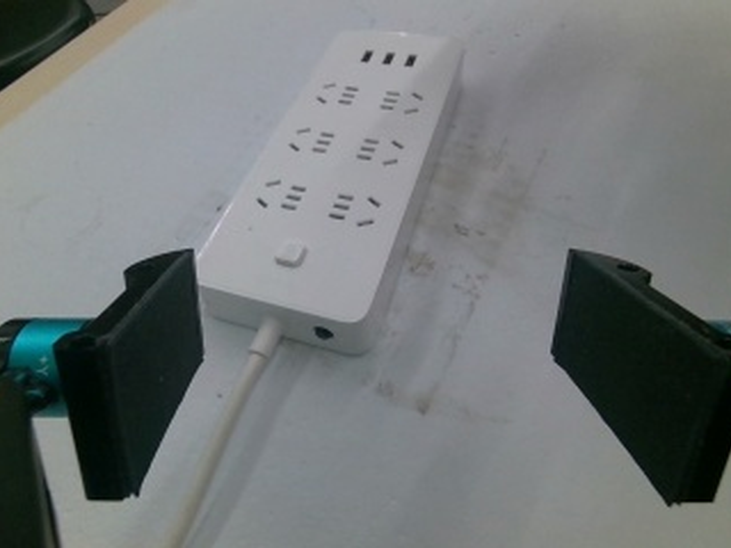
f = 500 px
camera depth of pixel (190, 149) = 12.6 in
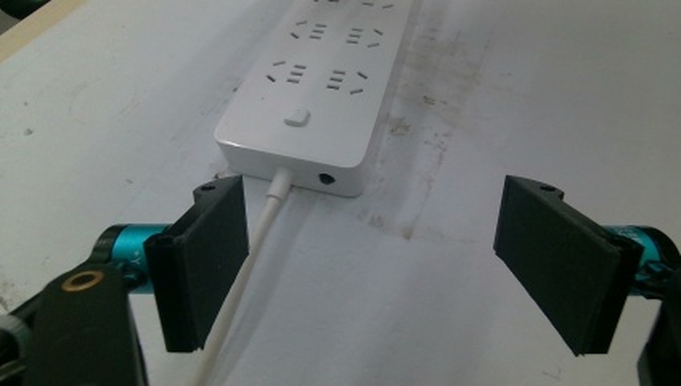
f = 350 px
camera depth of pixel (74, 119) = 9.9 in
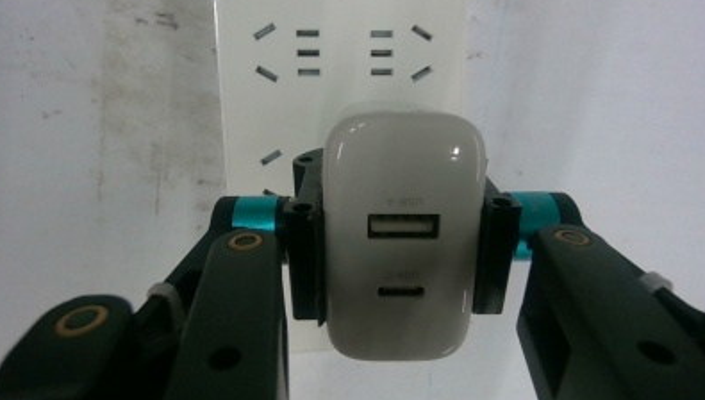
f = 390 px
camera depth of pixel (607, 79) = 6.9 in
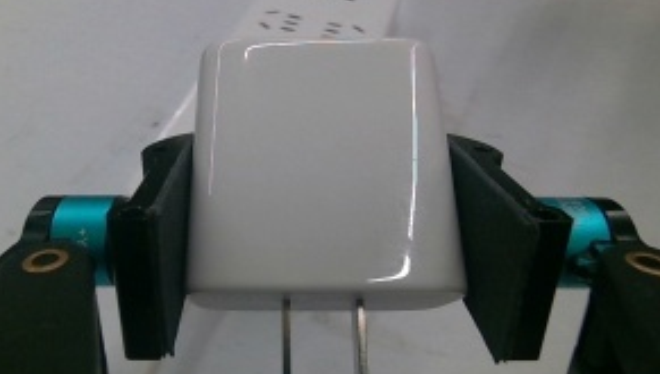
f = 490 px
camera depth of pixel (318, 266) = 3.3 in
